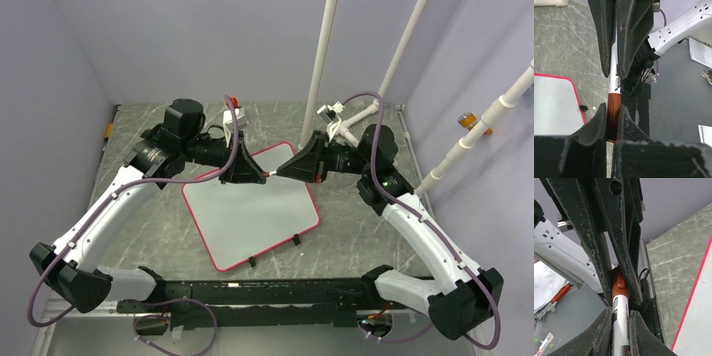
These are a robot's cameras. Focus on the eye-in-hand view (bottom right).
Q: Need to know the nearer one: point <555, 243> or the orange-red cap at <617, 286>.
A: Should be the orange-red cap at <617, 286>.
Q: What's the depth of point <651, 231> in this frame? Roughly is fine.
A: 85 cm.
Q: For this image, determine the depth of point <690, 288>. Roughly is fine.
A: I'd say 60 cm.
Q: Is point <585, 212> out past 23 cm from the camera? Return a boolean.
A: false
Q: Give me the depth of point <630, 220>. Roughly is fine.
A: About 20 cm.
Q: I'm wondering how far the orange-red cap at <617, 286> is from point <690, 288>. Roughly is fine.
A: It's about 46 cm.
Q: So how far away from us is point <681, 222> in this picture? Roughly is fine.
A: Estimated at 79 cm.
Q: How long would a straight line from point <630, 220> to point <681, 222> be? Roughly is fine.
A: About 63 cm apart.
